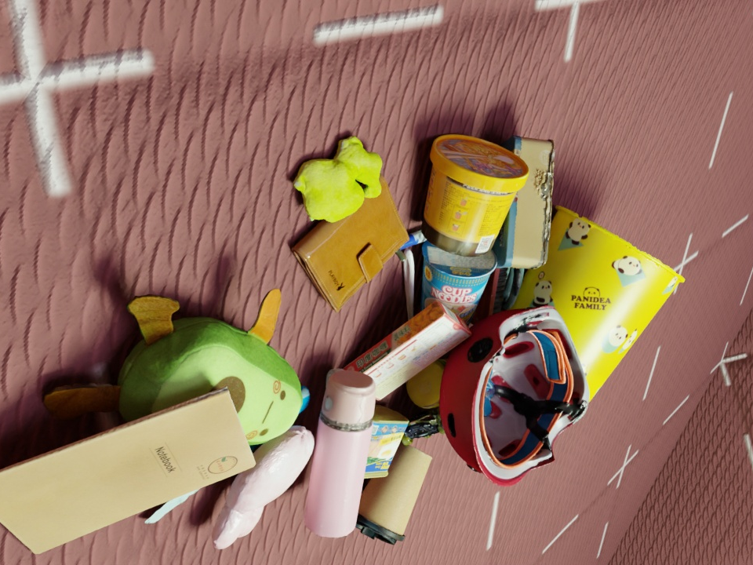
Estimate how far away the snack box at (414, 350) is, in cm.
91.4
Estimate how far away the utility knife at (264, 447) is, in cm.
80.2
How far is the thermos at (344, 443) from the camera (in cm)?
87.9
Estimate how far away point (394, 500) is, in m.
1.008
